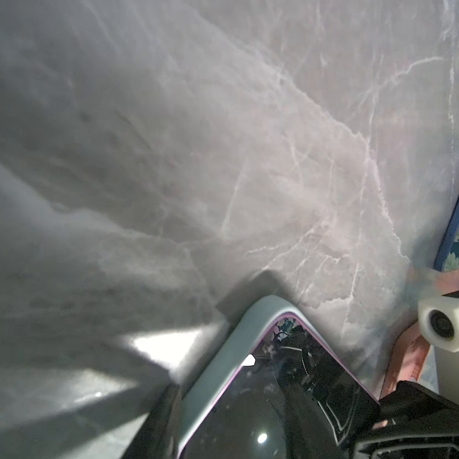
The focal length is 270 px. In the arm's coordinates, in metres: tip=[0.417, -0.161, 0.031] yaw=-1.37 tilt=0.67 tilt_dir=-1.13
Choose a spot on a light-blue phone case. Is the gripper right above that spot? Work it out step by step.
Light-blue phone case: pixel (236, 350)
Spot straight below the gripper: (225, 392)
Gap right in the picture ~ 0.008 m
Gap up in the picture ~ 0.013 m
Picture right, in the arm's axes = (cos(yaw), sin(yaw)) = (cos(-1.37), sin(-1.37)) = (0.199, -0.980)
Picture up, in the arm's axes = (-sin(yaw), cos(yaw)) = (0.980, 0.199)
Move = gap right * picture right + gap up * picture up = 0.008 * (0.199, -0.980) + 0.013 * (0.980, 0.199) = (0.014, -0.005) m
Target = tip + move = (0.417, -0.161) + (0.014, -0.005) = (0.431, -0.166) m
Distance to move = sqrt(0.014**2 + (-0.005)**2) = 0.015 m
Lined up (within 0.02 m)? 0.015 < 0.02, so yes
